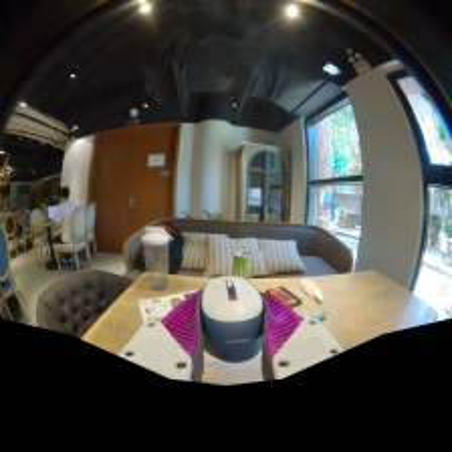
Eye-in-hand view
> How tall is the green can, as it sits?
15.3 centimetres
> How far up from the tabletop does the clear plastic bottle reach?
21.1 centimetres
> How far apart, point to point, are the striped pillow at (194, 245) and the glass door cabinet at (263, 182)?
181.0 centimetres
